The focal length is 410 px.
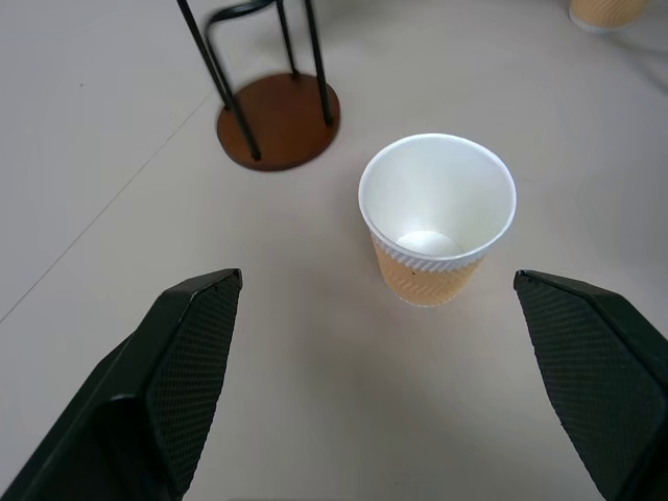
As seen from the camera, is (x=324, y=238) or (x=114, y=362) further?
(x=324, y=238)

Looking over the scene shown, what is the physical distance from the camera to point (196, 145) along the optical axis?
0.332m

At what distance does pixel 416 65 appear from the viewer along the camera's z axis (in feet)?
1.125

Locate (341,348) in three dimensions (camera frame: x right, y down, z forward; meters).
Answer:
(0.005, 0.054, 0.232)

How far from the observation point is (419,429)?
8.17 inches

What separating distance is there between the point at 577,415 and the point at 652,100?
31.0 cm

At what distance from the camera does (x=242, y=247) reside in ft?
0.924

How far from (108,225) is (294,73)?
19.7 cm

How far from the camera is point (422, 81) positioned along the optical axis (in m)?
0.333

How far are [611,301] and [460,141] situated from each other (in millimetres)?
132

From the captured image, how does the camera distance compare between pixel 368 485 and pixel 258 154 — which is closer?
pixel 368 485

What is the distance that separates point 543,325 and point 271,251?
0.207 meters

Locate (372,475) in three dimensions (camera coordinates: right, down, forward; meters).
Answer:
(0.019, 0.110, 0.200)

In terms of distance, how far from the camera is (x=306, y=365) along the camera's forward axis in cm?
22.8

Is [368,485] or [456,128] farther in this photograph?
[456,128]

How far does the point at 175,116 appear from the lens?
1.156 ft

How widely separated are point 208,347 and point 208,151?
0.912 feet

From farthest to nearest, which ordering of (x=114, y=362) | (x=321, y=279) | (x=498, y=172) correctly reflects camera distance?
1. (x=321, y=279)
2. (x=498, y=172)
3. (x=114, y=362)

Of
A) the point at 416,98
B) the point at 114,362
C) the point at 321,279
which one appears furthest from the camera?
the point at 416,98

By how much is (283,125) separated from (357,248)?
12.7 cm

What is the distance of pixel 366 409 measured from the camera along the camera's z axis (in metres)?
0.215

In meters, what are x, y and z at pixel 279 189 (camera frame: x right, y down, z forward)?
(-0.040, -0.046, 0.303)

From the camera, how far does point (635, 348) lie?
6.4 centimetres
